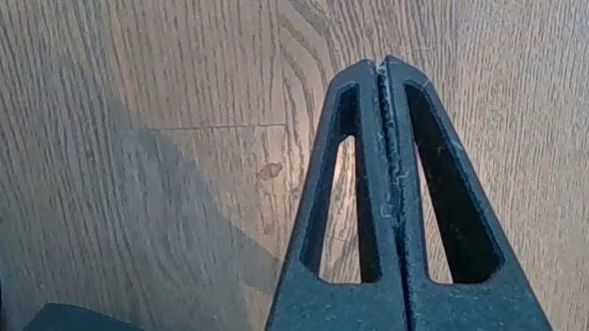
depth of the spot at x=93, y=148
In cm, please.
Close to 51 centimetres.
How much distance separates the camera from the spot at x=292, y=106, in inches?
About 19 inches from the camera.
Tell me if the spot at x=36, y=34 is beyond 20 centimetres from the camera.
yes
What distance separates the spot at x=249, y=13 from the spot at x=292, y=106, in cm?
Roughly 8 centimetres in a straight line.
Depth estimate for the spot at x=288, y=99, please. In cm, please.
I'd say 47 centimetres.
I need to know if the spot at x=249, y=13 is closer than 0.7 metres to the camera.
yes
